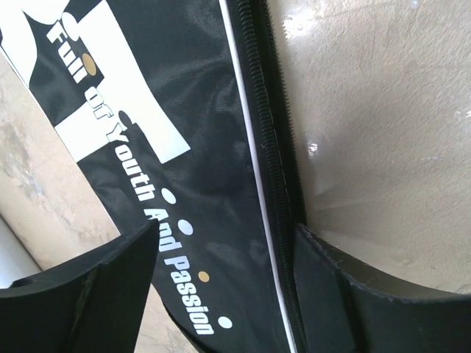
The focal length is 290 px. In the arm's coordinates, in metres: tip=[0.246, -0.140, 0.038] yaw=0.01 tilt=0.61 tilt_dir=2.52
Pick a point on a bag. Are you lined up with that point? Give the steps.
Bag: pixel (160, 95)
Where the gripper would land if it went straight down: (230, 219)
Error right in the image: about -0.037 m
Error up in the image: about 0.061 m
Image right, in the arm's axes = (cos(yaw), sin(yaw)) = (cos(0.01), sin(0.01)) = (1.000, 0.010)
Image up, in the arm's axes = (-sin(yaw), cos(yaw)) = (-0.010, 1.000)
Move = error right * image right + error up * image up = -0.037 * (1.000, 0.010) + 0.061 * (-0.010, 1.000) = (-0.038, 0.061) m
Goal = tip + move = (0.246, -0.140) + (-0.038, 0.061) = (0.208, -0.079) m
Distance to move = sqrt((-0.038)^2 + 0.061^2) = 0.072 m
Lined up (within 0.02 m)? 0.072 >= 0.02, so no
